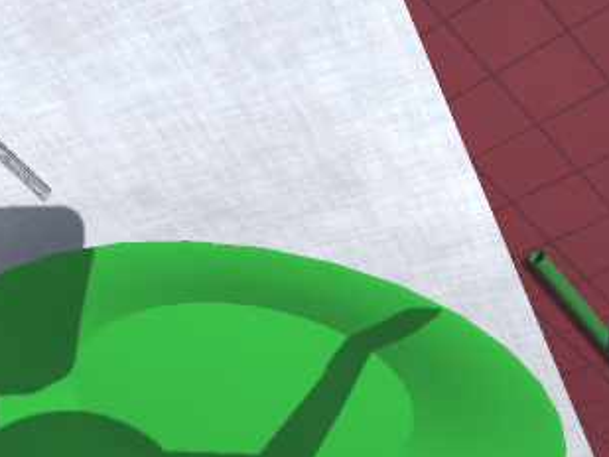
> The plate at (249, 402) — depth? (Unit: inches) A rough figure will do.
10 inches
> How far off is pixel (286, 436) from whoever took this picture? (Unit: inches) A rough figure will do.
10 inches
> Distance of the bolt at (12, 160) from camera < 16 inches? Yes or no?
Yes
